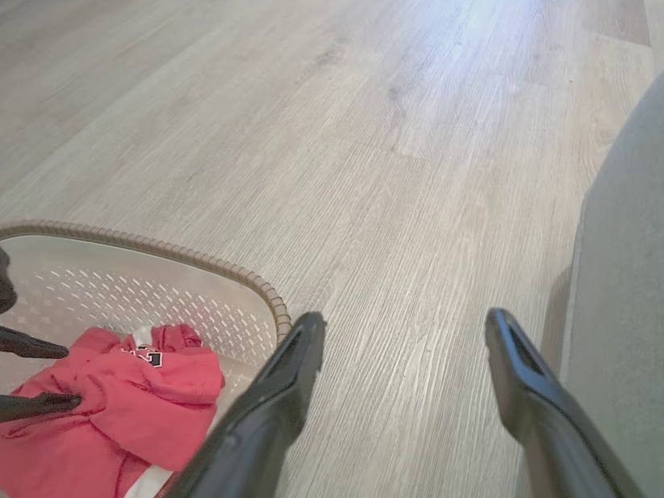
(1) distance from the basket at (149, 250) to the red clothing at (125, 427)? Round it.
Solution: About 13 cm.
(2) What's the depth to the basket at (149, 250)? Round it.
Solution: I'd say 34 cm.
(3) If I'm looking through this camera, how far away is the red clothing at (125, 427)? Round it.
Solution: Somewhere near 31 cm.
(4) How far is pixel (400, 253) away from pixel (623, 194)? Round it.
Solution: It's about 28 cm.
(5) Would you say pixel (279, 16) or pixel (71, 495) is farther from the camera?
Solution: Pixel (279, 16), I'd say.
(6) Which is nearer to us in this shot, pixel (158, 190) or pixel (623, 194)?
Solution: Pixel (623, 194).
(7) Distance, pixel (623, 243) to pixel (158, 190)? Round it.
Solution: About 57 cm.
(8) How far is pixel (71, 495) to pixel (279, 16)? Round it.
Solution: Roughly 94 cm.
